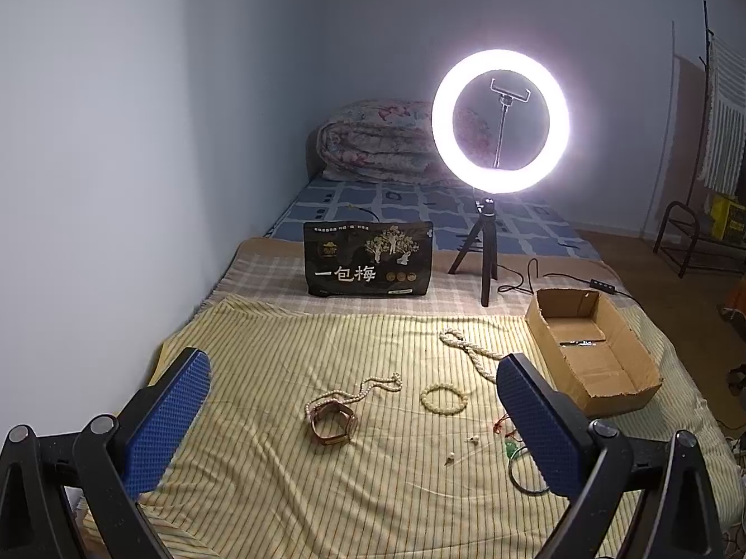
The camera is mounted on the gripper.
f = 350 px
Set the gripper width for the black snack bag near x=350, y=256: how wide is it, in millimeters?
Probably around 143 mm.
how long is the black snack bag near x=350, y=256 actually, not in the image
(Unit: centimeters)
I'd put the black snack bag near x=350, y=256 at 23.8 cm.
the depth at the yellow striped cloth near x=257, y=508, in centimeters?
It's roughly 29.4 cm from the lens.
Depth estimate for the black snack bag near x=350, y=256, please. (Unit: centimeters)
Maybe 63.6 cm.
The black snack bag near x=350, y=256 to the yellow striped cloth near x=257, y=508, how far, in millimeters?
452 mm or so.
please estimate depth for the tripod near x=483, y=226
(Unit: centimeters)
The tripod near x=483, y=226 sits about 63.2 cm away.
